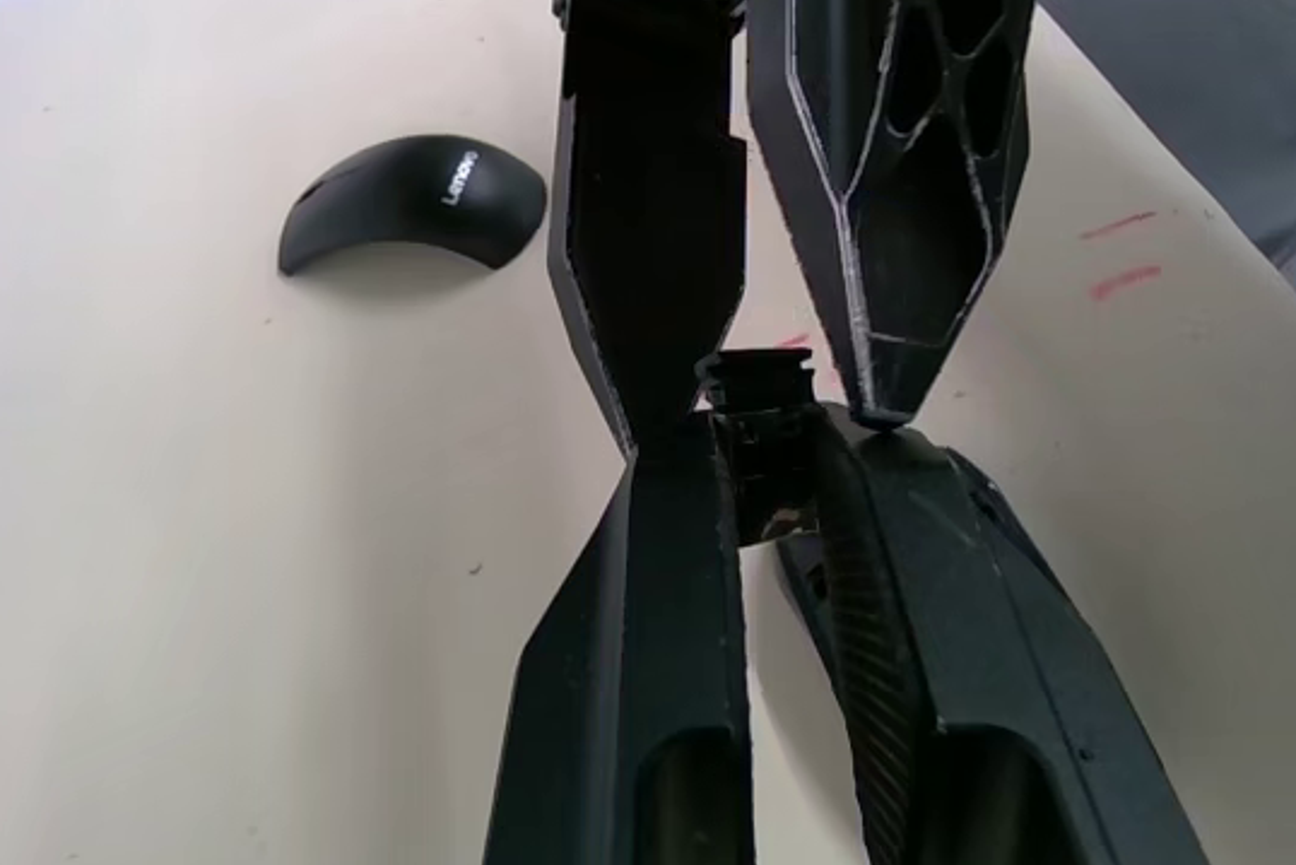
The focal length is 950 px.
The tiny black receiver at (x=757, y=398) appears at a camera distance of 0.102 m.
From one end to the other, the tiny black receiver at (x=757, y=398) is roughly 0.012 m.
